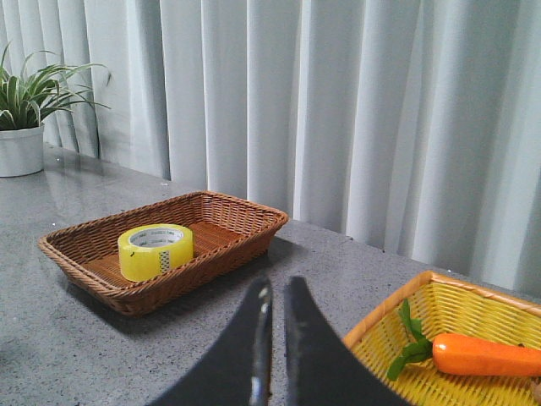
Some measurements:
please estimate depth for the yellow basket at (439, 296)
52.3 centimetres

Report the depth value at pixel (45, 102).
124.8 centimetres

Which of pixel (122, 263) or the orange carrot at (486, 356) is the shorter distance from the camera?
the orange carrot at (486, 356)

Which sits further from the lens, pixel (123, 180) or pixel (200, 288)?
pixel (123, 180)

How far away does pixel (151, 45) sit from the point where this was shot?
103.5 centimetres

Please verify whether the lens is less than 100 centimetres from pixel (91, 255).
yes

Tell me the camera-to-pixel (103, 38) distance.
114.5 centimetres

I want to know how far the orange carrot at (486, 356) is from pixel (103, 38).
115.6 centimetres

